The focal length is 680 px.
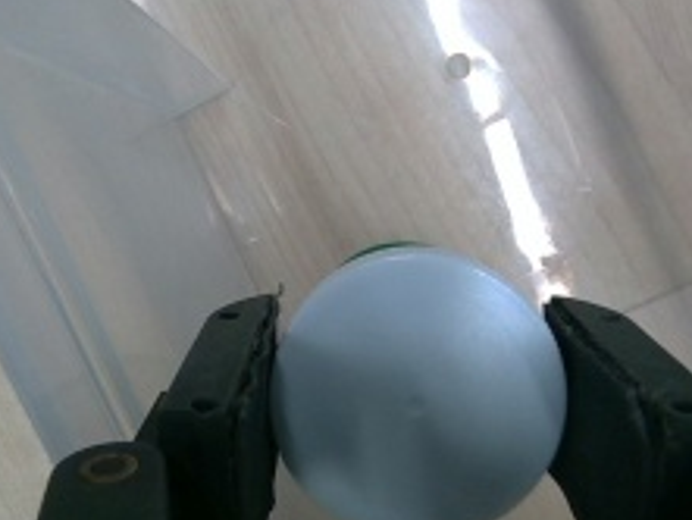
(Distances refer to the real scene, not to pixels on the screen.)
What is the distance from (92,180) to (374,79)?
75 millimetres

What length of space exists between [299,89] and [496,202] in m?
0.056

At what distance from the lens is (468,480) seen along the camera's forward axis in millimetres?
83

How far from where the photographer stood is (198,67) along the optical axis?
171 millimetres

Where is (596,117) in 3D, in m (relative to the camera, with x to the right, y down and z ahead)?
(0.061, -0.034, 0.167)

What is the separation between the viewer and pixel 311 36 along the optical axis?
6.64 inches

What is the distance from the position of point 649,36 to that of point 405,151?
0.210ft

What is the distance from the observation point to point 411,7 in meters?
0.167

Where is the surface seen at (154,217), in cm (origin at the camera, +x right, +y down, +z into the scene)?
(-4.8, -1.1, 17.4)

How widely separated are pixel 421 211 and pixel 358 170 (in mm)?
18

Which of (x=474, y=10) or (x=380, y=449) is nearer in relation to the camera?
(x=380, y=449)

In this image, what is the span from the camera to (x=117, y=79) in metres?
0.172

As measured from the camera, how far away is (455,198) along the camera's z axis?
0.558 feet

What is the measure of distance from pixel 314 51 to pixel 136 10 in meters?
0.045

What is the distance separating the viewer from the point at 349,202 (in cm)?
17.1

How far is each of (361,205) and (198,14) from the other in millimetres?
61

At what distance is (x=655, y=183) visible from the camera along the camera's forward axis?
16.7 cm

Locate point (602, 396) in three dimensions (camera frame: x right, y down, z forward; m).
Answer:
(0.031, 0.016, 0.081)

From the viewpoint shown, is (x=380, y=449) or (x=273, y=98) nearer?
(x=380, y=449)

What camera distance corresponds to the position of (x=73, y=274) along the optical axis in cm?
17.6
